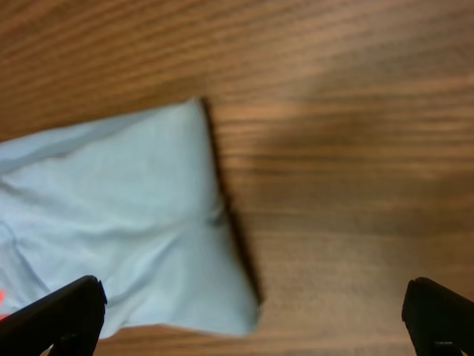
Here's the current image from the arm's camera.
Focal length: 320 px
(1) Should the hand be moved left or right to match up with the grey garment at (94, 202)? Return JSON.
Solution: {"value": "left"}
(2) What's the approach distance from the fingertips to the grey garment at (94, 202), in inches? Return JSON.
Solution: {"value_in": 5.2}
